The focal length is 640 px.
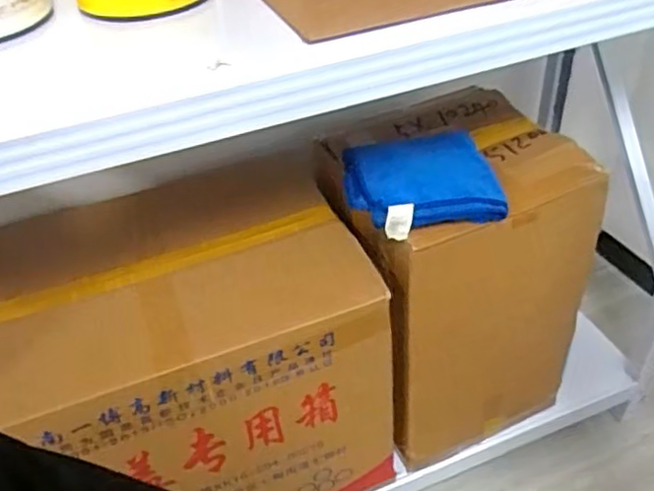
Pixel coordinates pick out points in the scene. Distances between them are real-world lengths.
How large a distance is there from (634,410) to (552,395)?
32.6cm

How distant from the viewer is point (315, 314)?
772 millimetres

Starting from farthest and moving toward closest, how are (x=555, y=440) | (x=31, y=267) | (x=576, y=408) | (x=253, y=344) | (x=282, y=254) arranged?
(x=555, y=440), (x=576, y=408), (x=31, y=267), (x=282, y=254), (x=253, y=344)

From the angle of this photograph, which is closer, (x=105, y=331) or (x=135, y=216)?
(x=105, y=331)

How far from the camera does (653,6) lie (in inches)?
26.63

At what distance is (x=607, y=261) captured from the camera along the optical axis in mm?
1606

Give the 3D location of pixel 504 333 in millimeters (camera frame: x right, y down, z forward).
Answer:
(275, 136, 986)

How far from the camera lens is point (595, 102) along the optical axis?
1245 millimetres

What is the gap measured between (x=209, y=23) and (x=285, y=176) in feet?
1.011

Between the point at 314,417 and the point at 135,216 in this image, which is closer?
the point at 314,417

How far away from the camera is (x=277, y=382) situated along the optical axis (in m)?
0.810

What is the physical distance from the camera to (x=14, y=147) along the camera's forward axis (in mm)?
517

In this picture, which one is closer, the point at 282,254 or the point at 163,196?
the point at 282,254

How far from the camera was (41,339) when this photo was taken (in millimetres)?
793

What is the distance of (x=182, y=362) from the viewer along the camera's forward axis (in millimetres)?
735

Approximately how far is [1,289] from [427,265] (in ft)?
2.113

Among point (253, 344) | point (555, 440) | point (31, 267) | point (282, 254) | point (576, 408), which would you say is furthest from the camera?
point (555, 440)

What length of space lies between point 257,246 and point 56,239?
1.141 feet

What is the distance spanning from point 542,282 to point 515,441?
39.4 cm

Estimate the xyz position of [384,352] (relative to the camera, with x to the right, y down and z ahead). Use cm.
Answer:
(7.8, 14.5, 86.2)

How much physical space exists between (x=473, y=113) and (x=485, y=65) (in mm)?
374

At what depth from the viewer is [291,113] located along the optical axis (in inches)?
23.11

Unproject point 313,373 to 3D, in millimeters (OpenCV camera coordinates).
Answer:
(-17, 166, 827)
